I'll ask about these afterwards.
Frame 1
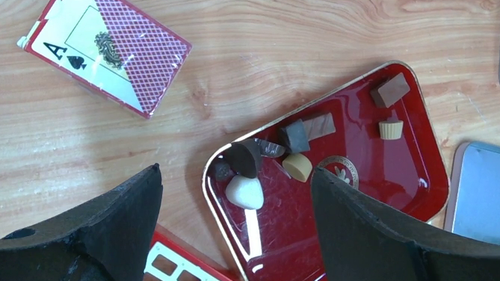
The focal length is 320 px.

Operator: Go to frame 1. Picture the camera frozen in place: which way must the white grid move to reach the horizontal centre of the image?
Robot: right
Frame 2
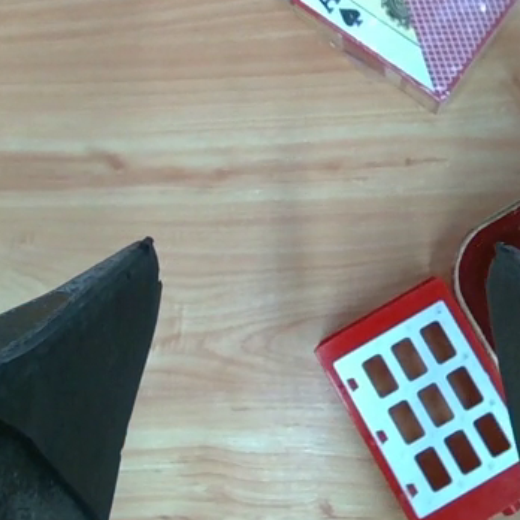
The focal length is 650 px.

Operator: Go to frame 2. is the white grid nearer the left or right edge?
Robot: right
